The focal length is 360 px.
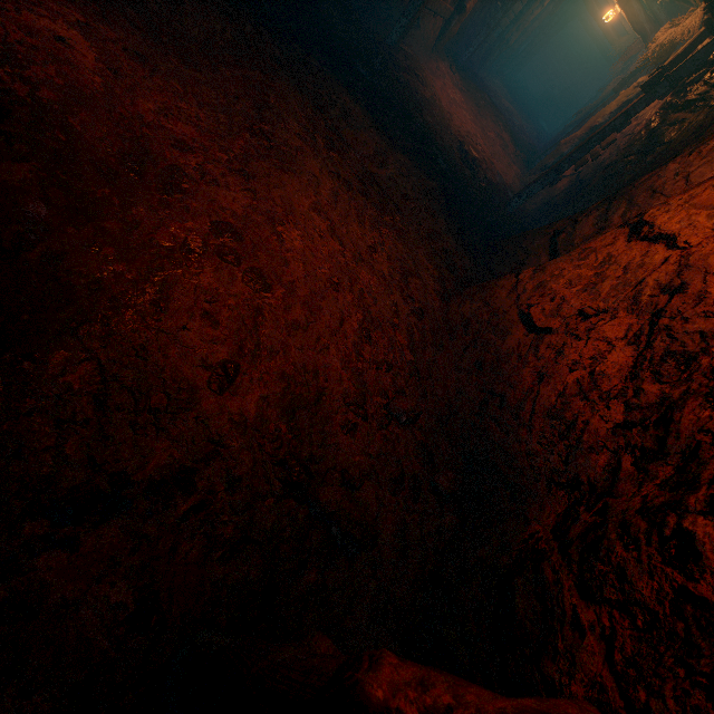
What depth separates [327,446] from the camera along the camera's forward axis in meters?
2.37

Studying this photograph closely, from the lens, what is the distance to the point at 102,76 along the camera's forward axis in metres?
2.38

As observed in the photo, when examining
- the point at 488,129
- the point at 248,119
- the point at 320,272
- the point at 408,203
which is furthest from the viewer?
the point at 488,129

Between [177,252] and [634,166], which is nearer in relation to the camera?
[177,252]

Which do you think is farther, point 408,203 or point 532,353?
point 408,203

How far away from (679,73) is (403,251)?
610cm

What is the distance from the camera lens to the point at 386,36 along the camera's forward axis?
7.59 metres

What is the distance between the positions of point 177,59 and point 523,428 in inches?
167

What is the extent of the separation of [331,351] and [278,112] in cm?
281

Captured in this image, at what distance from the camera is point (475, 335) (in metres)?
3.69

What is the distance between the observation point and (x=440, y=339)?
12.3 ft

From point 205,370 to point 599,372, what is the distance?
8.59ft

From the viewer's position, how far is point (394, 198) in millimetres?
4672

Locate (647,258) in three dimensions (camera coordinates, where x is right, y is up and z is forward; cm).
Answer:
(230, 78, 283)

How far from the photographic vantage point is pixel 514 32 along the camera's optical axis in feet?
44.6

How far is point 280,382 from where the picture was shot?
227 cm

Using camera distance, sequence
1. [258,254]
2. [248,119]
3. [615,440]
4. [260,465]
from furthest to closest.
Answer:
[248,119]
[258,254]
[615,440]
[260,465]

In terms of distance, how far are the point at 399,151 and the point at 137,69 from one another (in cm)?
353

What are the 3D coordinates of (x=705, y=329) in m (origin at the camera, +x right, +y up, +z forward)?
(2.05, 0.16, 2.10)

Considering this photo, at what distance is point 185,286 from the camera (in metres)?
2.12

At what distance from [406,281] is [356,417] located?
1.85 meters

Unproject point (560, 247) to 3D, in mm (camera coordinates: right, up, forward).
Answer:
(2546, 1374, 4465)
